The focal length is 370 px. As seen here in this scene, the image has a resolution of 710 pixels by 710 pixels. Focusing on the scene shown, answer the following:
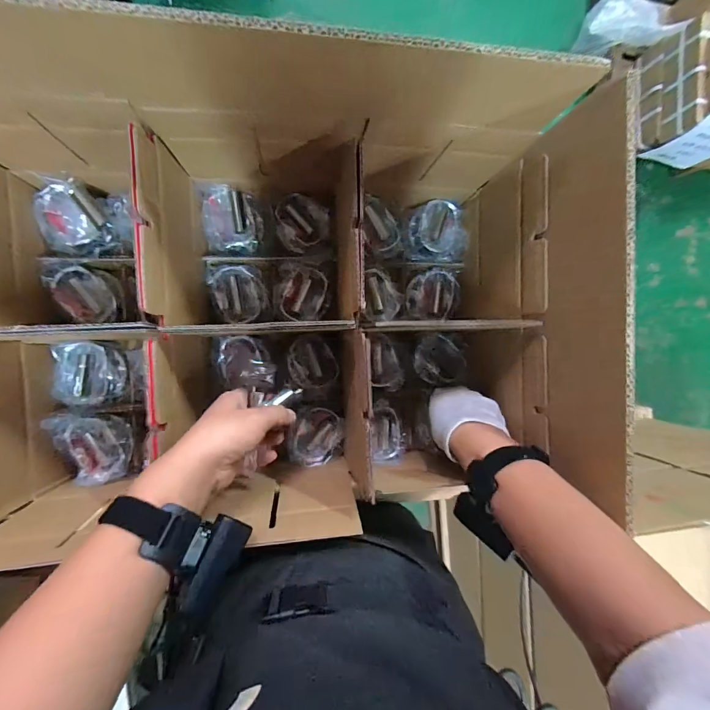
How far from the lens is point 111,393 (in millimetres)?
449

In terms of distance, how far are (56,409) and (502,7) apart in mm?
1851

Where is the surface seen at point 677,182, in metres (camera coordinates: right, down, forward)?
(1.181, -0.634, 1.364)

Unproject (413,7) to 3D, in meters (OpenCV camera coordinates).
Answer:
(0.222, -1.320, 1.414)

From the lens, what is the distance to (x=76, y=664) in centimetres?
21.2

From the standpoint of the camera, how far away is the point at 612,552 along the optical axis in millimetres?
234

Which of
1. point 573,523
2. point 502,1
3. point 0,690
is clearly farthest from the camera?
point 502,1

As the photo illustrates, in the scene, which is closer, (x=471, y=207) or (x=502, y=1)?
(x=471, y=207)

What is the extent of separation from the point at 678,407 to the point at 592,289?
1508 mm

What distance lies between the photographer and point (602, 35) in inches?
48.44

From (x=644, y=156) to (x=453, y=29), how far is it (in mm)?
864

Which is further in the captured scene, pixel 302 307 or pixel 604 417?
pixel 302 307

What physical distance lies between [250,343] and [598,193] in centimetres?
39.4

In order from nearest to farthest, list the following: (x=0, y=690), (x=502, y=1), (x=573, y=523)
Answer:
(x=0, y=690)
(x=573, y=523)
(x=502, y=1)

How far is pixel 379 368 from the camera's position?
497 millimetres

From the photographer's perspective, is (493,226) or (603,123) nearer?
(603,123)

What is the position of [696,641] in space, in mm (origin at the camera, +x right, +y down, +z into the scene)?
(162, 136, 177)

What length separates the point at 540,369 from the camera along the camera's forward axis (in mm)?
376

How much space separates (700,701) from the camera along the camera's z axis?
6.46 inches

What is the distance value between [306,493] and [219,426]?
0.142 m

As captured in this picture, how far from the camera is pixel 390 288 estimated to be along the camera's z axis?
0.500 meters

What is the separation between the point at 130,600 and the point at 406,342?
383 millimetres

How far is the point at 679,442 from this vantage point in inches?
41.24
